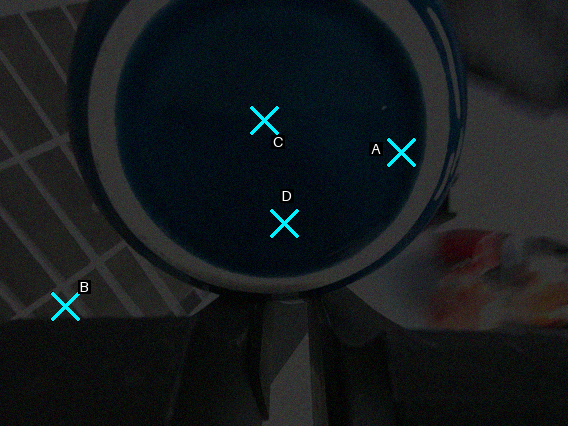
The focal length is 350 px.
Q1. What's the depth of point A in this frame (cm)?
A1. 8.5

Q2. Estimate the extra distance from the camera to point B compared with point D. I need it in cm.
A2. 18.2

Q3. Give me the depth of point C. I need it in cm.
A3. 8.3

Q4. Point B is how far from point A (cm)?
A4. 29.0

